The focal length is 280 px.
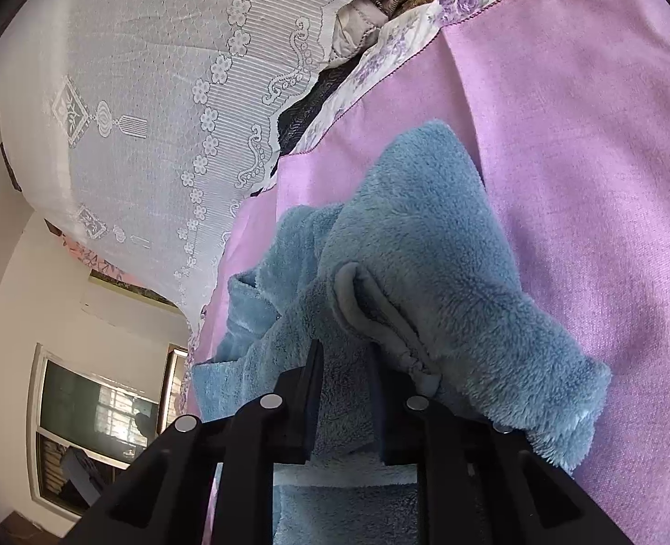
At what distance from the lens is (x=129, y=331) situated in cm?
138.3

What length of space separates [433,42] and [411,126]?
0.07m

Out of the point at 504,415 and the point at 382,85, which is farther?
the point at 382,85

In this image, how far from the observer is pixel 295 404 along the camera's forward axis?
0.08 meters

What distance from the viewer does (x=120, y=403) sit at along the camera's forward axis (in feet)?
4.25

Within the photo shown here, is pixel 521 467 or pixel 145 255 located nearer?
pixel 521 467

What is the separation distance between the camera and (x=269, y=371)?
16.1cm

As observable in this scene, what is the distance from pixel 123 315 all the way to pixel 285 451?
1868 millimetres

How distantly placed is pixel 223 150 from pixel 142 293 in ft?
4.73

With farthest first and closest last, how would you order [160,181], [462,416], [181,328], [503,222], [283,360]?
[181,328], [160,181], [283,360], [503,222], [462,416]

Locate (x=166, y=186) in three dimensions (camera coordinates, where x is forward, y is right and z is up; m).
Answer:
(0.574, -0.408, 0.207)

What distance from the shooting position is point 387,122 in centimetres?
17.6

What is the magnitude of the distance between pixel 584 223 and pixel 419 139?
72 millimetres

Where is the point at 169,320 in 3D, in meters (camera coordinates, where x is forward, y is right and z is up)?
(1.552, -1.050, -0.298)

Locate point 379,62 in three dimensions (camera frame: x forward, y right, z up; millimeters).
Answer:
(199, 38, 188)

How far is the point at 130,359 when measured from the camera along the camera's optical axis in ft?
4.41

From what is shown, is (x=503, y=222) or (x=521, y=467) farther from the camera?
(x=503, y=222)

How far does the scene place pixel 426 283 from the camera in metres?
0.09

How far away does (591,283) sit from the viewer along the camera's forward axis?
0.192ft

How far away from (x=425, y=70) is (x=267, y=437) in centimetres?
20.7

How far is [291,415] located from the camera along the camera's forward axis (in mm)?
73

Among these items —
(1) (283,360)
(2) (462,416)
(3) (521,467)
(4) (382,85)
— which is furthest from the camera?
(4) (382,85)

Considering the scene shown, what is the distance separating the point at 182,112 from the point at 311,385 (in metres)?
0.55
